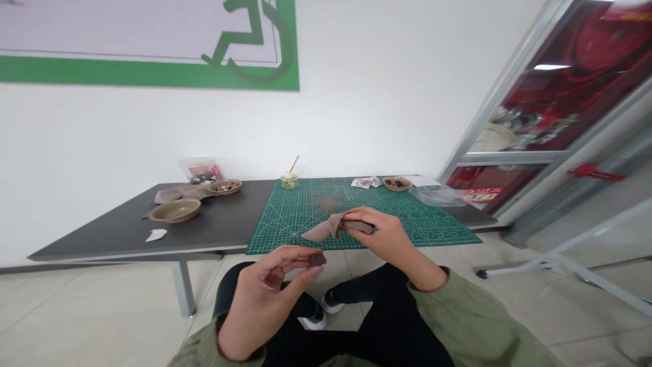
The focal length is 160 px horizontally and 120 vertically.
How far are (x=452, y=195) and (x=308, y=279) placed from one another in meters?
0.635

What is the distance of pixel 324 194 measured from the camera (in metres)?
0.604

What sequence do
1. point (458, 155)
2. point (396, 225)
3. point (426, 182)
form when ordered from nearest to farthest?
point (396, 225) → point (426, 182) → point (458, 155)

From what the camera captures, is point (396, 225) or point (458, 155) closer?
point (396, 225)

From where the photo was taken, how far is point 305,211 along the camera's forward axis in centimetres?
51.1

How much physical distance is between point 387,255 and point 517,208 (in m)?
1.585

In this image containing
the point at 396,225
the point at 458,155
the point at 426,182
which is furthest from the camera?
the point at 458,155

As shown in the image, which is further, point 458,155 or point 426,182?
point 458,155

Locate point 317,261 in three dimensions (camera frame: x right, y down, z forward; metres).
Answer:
(-0.007, 0.131, 0.203)

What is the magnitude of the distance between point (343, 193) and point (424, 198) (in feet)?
0.944

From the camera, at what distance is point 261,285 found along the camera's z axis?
185 mm

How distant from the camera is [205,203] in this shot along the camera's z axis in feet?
1.742

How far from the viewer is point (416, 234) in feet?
1.404

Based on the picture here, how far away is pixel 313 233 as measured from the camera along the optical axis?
0.283m

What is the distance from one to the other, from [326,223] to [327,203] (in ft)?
0.876

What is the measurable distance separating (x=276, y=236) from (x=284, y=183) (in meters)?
0.290

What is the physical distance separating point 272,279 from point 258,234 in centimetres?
22.3

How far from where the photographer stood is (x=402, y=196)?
0.602 meters

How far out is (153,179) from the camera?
0.802m

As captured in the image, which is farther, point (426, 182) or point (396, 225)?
point (426, 182)

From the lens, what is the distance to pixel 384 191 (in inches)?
24.72

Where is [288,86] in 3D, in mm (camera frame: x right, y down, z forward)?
(-109, -409, 502)

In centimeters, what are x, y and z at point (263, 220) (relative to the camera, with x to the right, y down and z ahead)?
(-17.6, 14.2, 46.5)
